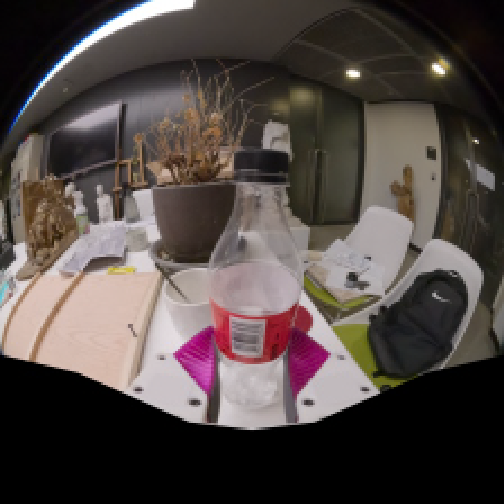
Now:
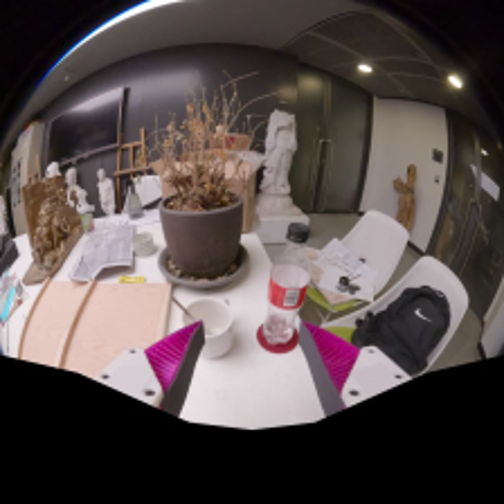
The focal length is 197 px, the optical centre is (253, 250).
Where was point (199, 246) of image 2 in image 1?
[192, 223]
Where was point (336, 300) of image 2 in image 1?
[346, 297]
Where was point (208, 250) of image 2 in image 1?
[202, 229]
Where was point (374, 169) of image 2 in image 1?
[371, 176]
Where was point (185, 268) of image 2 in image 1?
[177, 254]
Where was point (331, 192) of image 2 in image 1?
[330, 203]
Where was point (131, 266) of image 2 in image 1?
[122, 258]
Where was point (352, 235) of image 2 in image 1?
[354, 233]
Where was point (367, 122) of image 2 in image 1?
[360, 129]
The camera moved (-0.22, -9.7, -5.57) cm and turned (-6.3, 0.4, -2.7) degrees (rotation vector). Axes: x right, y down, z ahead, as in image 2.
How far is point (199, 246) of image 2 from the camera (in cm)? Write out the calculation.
Same point in image 1: (192, 223)
Lens distortion: small
With the camera's turn undone = (192, 223) rotated by (6.3, -0.4, 2.7) degrees = (191, 197)
Parallax in y = 197 − 246 = -49 px
Pixels from centre = 197 − 250 = -53 px
Depth = (focal length × move down − pixels from centre × move ahead) ÷ parallax = (197 × (-9.7) − (-53) × (-5.57)) ÷ (-49) = (-1910.9 − 295.21) ÷ (-49) = -2206.11 ÷ (-49) = 45.0 cm
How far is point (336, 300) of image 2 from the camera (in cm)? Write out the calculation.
Same point in image 1: (346, 297)
Lens distortion: too large to triangulate
Depth by eye ≈ 83.9 cm
